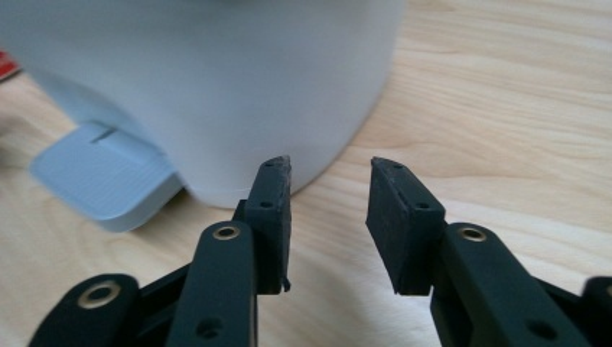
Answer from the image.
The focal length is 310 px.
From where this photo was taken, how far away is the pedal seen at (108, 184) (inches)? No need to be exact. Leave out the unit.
5

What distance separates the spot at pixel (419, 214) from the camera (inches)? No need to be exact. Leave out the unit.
3

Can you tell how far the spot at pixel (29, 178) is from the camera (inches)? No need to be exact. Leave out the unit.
7

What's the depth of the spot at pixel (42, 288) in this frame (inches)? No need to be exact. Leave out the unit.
6

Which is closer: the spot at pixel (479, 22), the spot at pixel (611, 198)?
spot at pixel (611, 198)

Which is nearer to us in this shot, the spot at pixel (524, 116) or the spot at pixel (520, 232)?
spot at pixel (520, 232)

